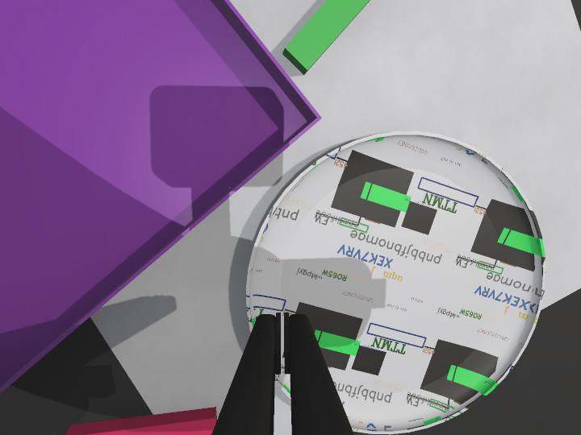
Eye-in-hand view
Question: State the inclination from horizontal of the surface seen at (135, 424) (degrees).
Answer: approx. 88 deg

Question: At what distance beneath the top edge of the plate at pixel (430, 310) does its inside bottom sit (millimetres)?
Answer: approx. 9 mm

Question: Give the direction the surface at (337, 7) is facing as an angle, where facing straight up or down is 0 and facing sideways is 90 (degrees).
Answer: approx. 0 deg

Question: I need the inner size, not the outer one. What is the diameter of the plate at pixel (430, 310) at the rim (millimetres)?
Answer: approx. 162 mm

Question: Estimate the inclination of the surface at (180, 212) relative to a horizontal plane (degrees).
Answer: approx. 0 deg

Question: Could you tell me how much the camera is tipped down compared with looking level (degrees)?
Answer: approx. 79 deg

